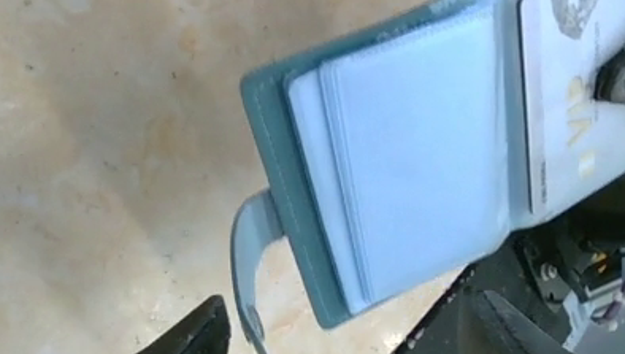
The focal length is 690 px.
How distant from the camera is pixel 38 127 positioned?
0.916 feet

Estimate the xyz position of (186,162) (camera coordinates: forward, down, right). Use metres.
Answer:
(0.323, -0.006, -0.058)

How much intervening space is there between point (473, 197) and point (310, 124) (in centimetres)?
7.3

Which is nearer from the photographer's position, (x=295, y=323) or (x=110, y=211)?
(x=110, y=211)

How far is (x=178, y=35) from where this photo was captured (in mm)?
326

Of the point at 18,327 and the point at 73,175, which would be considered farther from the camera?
the point at 73,175

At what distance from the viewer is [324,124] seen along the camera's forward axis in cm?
19.2

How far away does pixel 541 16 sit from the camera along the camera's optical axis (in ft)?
0.692

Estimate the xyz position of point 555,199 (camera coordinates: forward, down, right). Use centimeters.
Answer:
(25.1, 0.8, 9.1)

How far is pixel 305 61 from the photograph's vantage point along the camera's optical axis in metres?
0.186

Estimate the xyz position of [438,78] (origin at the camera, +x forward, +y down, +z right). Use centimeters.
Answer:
(20.3, -2.9, 3.7)

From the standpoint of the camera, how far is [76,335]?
28.0 centimetres

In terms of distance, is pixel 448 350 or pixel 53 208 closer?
pixel 53 208

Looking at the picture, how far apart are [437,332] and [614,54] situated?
24.0 cm

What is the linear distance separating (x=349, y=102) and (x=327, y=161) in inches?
0.71

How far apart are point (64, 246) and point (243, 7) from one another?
0.491 feet

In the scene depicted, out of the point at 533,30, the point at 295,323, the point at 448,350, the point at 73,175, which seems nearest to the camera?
the point at 533,30

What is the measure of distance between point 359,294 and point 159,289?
117mm

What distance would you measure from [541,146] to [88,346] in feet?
0.640

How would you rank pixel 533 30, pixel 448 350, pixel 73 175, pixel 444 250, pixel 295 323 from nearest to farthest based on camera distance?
1. pixel 533 30
2. pixel 444 250
3. pixel 73 175
4. pixel 295 323
5. pixel 448 350

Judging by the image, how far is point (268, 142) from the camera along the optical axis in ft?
0.624

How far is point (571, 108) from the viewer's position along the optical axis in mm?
235

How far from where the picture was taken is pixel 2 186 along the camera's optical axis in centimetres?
26.8
